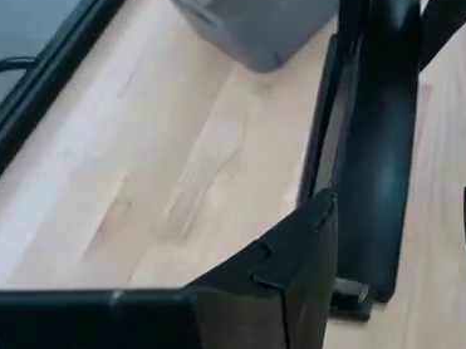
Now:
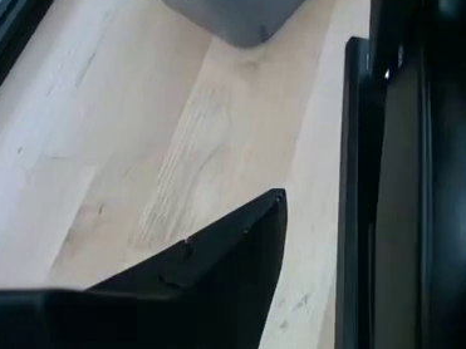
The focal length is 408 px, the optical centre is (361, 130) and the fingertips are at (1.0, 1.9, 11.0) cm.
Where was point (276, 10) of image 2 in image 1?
[289, 39]
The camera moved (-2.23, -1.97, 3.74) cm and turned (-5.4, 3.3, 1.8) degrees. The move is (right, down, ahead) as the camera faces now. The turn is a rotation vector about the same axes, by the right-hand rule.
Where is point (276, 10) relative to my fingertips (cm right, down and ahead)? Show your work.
In image 1: (289, 39)
Lens distortion: small
Corrected for the turn = (289, 39) rotated by (5.4, -3.3, -1.8) degrees = (259, -1)
Parallax in x = 259 − 276 = -17 px
Pixels from centre = 259 − 361 = -102 px
Depth = (focal length × move right − pixels from centre × move ahead) ÷ parallax = (408 × (-2.23) − (-102) × 3.74) ÷ (-17) = (-909.84 − (-381.48)) ÷ (-17) = -528.36 ÷ (-17) = 31.1 cm
Right of the camera = (x − centre x) × depth ÷ focal length = (276 − 361) × 31.1 ÷ 408 = -6.5 cm
Down from the camera = (y − centre y) × depth ÷ focal length = (10 − 130) × 31.1 ÷ 408 = -9.1 cm
Offset = (right, down, depth) − fingertips = (-6.5, -9.1, 31.1) − (1.0, 1.9, 11.0) = (-7.5, -11.0, 20.1) cm
If I closed now, would that point be between the fingertips? no
